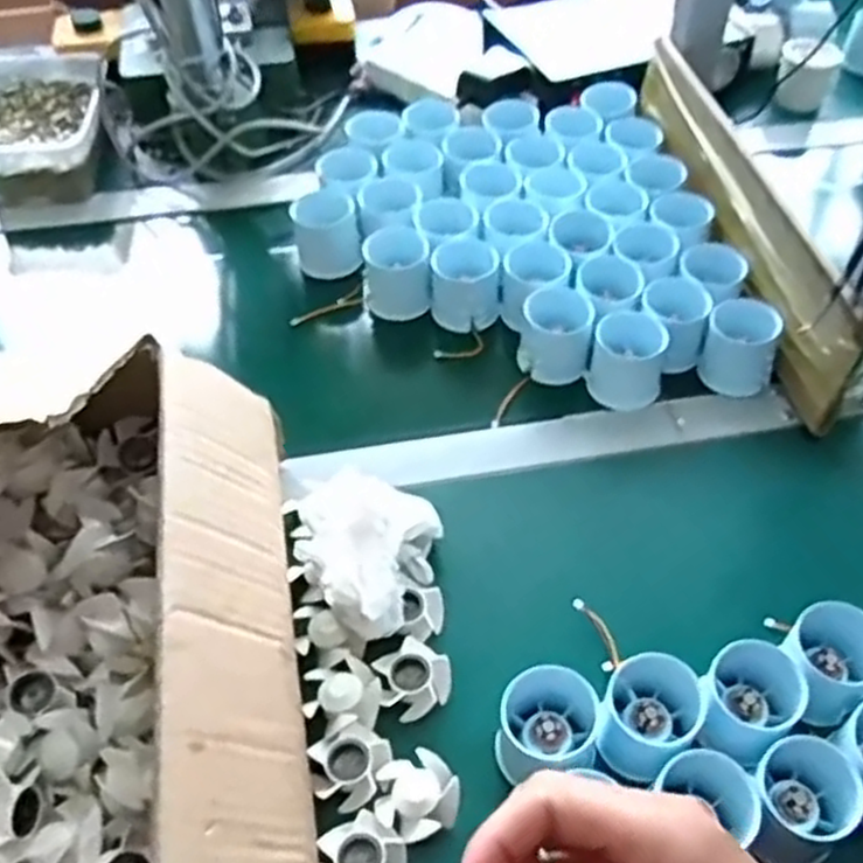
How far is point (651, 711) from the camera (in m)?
0.46
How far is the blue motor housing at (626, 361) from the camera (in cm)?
64.0
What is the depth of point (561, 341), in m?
0.64
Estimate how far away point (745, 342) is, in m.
0.62
